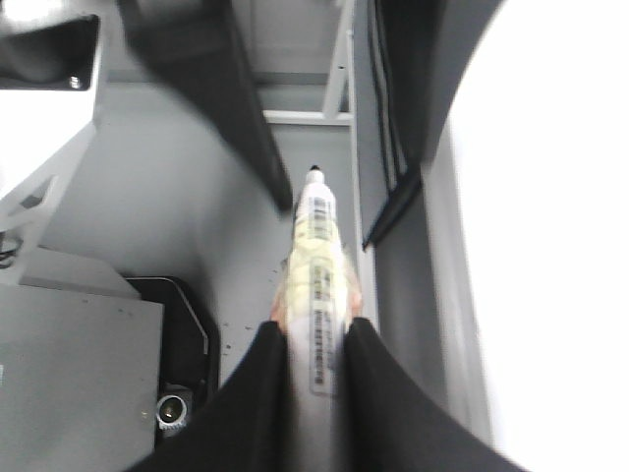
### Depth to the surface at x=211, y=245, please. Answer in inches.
44.5

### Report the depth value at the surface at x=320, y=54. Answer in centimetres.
111.7

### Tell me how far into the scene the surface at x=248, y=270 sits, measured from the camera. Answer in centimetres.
111.3

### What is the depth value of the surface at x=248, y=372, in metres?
0.089

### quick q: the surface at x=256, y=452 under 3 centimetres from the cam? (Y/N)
N

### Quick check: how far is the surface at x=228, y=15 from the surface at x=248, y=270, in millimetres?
1032

